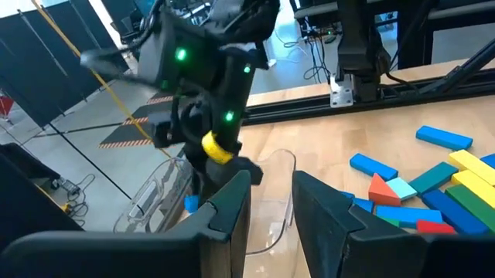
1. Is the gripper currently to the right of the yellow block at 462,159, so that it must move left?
nope
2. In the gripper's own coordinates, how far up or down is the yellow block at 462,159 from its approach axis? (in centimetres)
9 centimetres down
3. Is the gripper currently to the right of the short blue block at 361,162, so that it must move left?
nope
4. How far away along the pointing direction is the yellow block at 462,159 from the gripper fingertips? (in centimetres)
approximately 24 centimetres
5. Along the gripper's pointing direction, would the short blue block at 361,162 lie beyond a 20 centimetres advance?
yep
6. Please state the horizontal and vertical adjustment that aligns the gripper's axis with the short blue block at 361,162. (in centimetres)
18 centimetres to the right, 12 centimetres down
